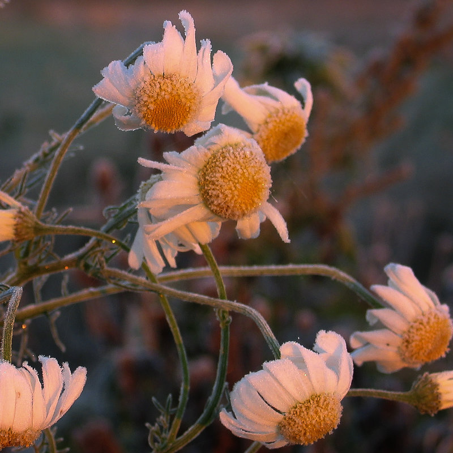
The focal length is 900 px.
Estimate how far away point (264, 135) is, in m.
0.145
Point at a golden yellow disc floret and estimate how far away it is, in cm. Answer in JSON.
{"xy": [235, 180], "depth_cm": 13.2}
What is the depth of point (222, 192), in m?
0.130
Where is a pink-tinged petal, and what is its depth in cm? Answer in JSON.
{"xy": [179, 221], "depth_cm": 12.8}
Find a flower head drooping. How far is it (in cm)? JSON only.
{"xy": [213, 186], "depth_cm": 13.2}
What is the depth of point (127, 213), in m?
0.134
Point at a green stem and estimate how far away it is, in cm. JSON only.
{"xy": [278, 273], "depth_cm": 14.1}
